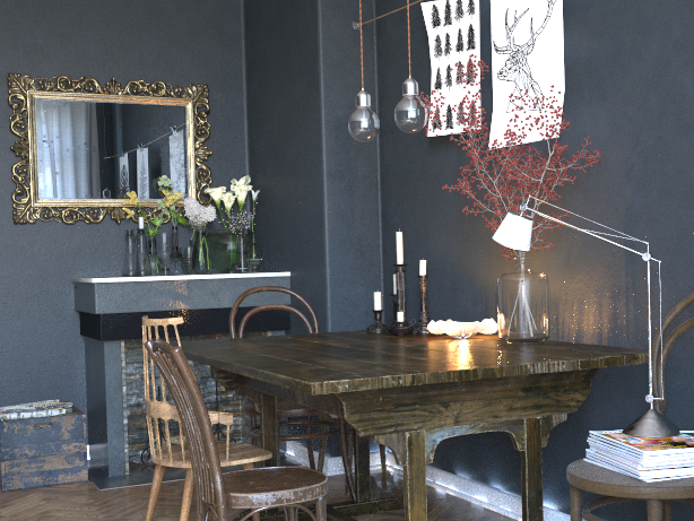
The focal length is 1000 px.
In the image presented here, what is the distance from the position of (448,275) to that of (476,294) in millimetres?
246

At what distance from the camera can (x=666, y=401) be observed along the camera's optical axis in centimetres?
279

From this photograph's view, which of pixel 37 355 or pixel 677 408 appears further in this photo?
pixel 37 355

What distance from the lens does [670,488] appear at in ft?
7.70

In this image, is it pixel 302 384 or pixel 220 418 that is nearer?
pixel 302 384

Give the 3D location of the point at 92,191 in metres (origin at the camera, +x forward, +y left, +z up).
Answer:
(5.44, 1.35, 0.36)

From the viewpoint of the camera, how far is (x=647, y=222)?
3144 mm

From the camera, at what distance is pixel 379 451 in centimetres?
490

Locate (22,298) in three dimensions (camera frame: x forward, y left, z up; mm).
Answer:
(5313, 1675, -201)

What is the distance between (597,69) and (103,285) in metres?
2.63

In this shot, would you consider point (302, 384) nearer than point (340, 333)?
Yes

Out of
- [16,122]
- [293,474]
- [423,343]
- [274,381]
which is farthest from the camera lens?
[16,122]

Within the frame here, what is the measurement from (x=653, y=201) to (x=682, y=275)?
0.26 m

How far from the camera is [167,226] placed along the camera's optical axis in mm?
5623

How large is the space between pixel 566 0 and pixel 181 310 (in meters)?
2.50

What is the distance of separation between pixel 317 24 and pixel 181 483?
2261 mm

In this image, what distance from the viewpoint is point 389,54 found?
4799 mm

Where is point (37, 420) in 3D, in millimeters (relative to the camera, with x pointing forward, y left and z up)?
(4767, 1436, -750)

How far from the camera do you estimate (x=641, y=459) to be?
95.3 inches

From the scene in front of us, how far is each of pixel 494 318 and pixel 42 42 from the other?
2913 mm

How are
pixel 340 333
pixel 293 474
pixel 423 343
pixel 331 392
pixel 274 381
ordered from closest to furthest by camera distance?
pixel 331 392 < pixel 274 381 < pixel 293 474 < pixel 423 343 < pixel 340 333

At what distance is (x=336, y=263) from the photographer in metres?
4.83

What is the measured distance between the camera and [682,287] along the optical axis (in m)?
3.00
